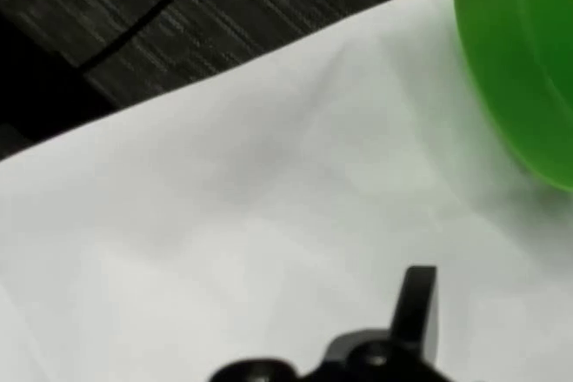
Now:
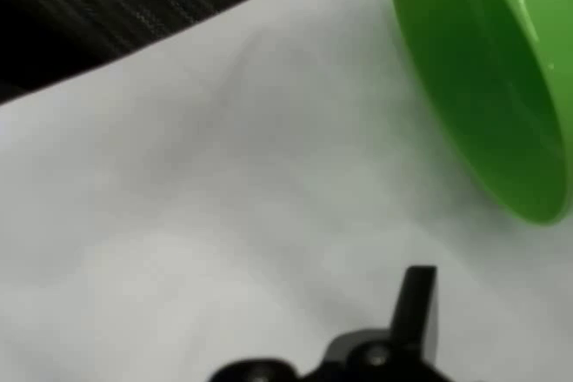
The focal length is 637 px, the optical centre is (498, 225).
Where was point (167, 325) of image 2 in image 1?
[251, 301]
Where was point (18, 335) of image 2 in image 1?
[123, 306]
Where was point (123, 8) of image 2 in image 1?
hidden
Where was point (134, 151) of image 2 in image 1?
[233, 147]
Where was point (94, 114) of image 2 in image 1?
[203, 115]
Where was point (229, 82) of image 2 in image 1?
[316, 89]
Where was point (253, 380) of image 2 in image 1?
on the gripper
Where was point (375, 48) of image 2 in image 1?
[438, 63]
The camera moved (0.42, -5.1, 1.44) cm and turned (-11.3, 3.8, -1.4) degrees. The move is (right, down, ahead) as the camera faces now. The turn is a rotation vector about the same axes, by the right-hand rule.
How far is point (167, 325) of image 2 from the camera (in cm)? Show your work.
Same point in image 1: (251, 301)
Lens distortion: small
Corrected for the turn = (251, 301) rotated by (11.3, -3.8, 1.4) degrees = (202, 168)
Shift in y = 168 − 325 = -157 px
Pixels from centre = 168 − 225 = -57 px
Depth = (focal length × move down − pixels from centre × move ahead) ÷ shift = (637 × (-5.1) − (-57) × 1.44) ÷ (-157) = (-3248.7 − (-82.08)) ÷ (-157) = -3166.62 ÷ (-157) = 20.2 cm
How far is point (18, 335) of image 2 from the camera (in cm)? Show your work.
Same point in image 1: (123, 306)
Lens distortion: small
Corrected for the turn = (123, 306) rotated by (11.3, -3.8, 1.4) degrees = (65, 171)
Shift in y = 171 − 335 = -164 px
Pixels from centre = 171 − 225 = -54 px
Depth = (focal length × move down − pixels from centre × move ahead) ÷ shift = (637 × (-5.1) − (-54) × 1.44) ÷ (-164) = (-3248.7 − (-77.76)) ÷ (-164) = -3170.94 ÷ (-164) = 19.3 cm
